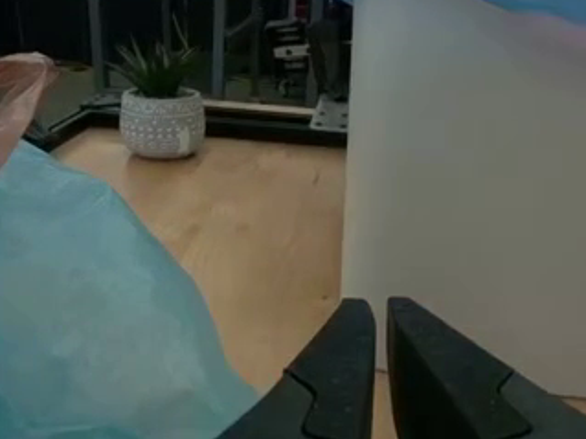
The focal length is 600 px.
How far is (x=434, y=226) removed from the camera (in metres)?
0.30

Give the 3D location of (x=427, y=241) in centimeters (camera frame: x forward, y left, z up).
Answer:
(30.3, -6.9, -1.1)

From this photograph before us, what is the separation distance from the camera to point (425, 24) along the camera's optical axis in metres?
0.25

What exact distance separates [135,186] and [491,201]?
1.344ft

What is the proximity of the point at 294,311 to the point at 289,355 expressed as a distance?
0.05 m

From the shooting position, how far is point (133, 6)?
375.3 cm

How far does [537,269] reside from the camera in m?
0.30

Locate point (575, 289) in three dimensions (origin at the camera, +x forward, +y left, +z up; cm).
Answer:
(29.8, -14.7, -3.6)

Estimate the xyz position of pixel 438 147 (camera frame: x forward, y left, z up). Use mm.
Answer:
(277, -69, 34)

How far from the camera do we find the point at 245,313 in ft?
1.34

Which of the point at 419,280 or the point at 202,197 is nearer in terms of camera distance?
the point at 419,280

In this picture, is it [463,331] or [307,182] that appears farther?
[307,182]

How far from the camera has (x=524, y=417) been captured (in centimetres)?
6.1

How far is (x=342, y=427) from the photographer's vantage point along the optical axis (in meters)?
0.06

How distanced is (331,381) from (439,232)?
23.7 centimetres

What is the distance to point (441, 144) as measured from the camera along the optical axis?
0.28m

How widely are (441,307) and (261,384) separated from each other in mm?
112

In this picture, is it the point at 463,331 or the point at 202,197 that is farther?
the point at 202,197

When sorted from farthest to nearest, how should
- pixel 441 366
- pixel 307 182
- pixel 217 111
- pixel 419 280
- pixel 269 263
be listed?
pixel 217 111, pixel 307 182, pixel 269 263, pixel 419 280, pixel 441 366

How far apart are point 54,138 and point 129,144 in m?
0.11

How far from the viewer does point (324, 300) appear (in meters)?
0.43

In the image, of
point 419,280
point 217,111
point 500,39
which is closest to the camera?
point 500,39

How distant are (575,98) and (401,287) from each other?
130mm
